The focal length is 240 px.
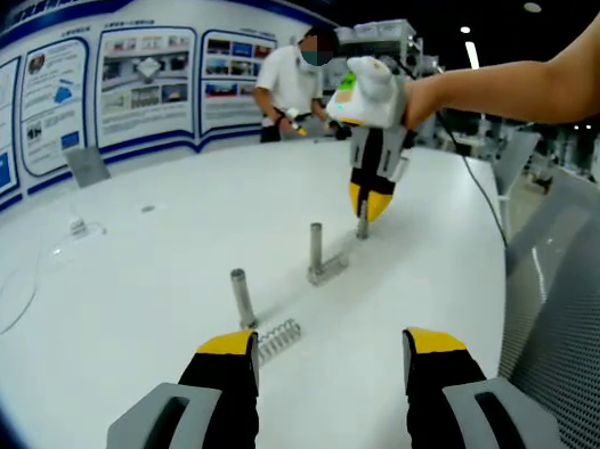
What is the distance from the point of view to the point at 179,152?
6.489 ft

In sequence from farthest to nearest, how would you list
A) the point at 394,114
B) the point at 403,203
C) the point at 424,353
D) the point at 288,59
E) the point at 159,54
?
the point at 159,54
the point at 288,59
the point at 403,203
the point at 394,114
the point at 424,353

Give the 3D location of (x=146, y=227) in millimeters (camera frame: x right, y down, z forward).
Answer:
(-275, 6, 369)

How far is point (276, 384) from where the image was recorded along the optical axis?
14.6 cm

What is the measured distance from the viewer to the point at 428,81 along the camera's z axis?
0.23 metres

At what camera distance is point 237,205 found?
1.488 ft

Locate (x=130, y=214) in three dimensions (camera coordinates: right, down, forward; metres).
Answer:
(-0.362, -0.018, 0.422)

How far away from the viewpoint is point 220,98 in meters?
2.06

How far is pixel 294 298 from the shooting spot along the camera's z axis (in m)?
0.23

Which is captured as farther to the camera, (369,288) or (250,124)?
(250,124)

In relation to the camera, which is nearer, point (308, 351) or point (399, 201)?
point (308, 351)

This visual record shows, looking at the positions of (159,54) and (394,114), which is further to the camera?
(159,54)

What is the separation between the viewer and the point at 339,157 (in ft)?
2.96

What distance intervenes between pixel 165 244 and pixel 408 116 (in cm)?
36.9

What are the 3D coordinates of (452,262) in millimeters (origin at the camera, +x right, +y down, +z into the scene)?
(199, 52, 270)

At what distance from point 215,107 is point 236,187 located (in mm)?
1955

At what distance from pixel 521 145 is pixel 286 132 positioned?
4.440 feet

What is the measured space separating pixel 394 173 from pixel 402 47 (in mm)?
2303

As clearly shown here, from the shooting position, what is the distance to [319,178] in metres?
0.62

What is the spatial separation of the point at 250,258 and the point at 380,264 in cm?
15.9

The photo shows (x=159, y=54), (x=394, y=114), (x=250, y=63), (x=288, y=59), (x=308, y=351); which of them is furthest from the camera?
(x=250, y=63)

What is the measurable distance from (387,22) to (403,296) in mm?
2646

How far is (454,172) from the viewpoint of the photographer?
2.535 ft
